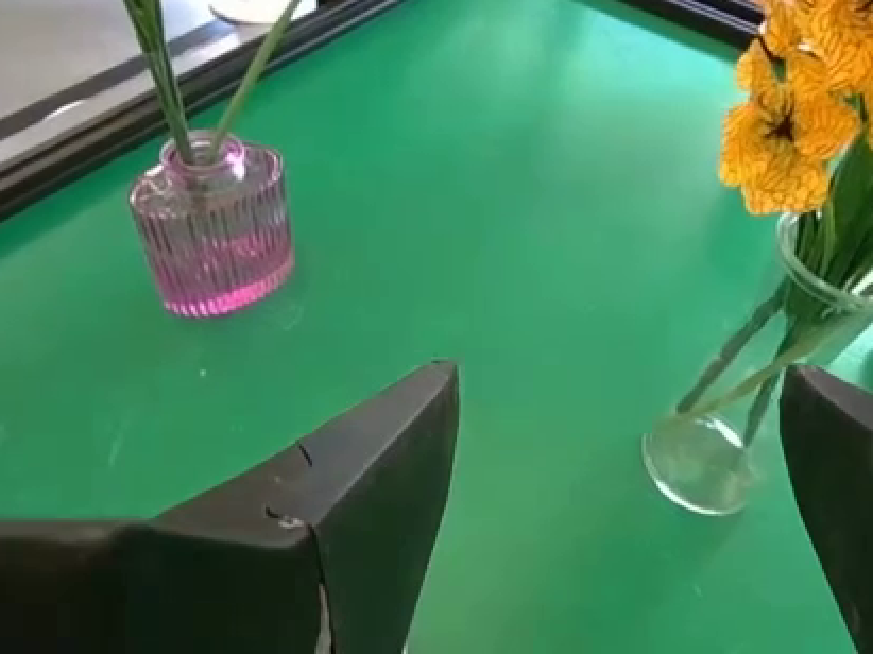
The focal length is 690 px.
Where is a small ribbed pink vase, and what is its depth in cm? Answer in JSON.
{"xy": [209, 204], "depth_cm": 30.1}
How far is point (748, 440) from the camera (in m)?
0.32
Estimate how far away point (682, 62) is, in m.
0.62
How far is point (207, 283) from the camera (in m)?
0.32
